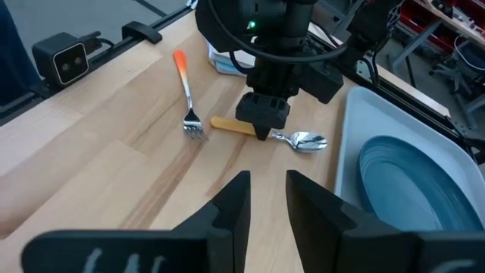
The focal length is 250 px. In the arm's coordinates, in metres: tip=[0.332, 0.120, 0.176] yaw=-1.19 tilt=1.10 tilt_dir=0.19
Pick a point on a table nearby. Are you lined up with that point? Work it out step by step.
Table nearby: pixel (144, 110)
Where the gripper would land if lowered vertically: (192, 269)
Gap right in the picture ≈ -0.089 m
Gap up in the picture ≈ 0.179 m
Picture right, in the arm's axes = (cos(yaw), sin(yaw)) = (cos(-1.19), sin(-1.19)) = (0.372, -0.928)
Picture up, in the arm's axes = (-sin(yaw), cos(yaw)) = (0.928, 0.372)
Move = gap right × picture right + gap up × picture up = -0.089 × (0.372, -0.928) + 0.179 × (0.928, 0.372) = (0.133, 0.149) m
Target = tip + move = (0.332, 0.120) + (0.133, 0.149) = (0.465, 0.269) m
Distance to move = √(0.133² + 0.149²) = 0.200 m
Lined up (within 0.02 m)? 0.200 ≥ 0.02, so no
